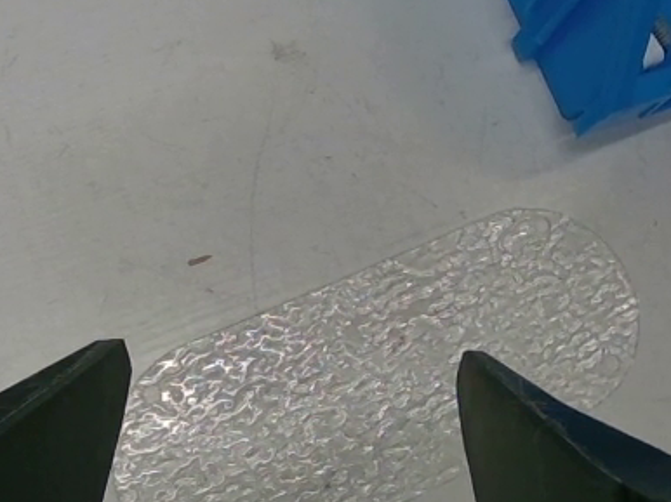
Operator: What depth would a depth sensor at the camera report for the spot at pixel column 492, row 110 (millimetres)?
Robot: Depth: 401 millimeters.
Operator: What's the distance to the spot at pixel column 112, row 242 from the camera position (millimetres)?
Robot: Depth: 349 millimeters.
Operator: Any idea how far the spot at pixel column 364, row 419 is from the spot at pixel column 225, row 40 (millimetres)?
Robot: About 221 millimeters apart.
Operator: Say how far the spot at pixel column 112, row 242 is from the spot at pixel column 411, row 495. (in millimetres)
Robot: 200 millimeters or so.
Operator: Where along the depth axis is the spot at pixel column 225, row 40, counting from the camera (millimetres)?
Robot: Somewhere near 385 millimeters.
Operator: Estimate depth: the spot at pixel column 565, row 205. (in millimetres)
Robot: The spot at pixel column 565, row 205 sits about 393 millimeters away.
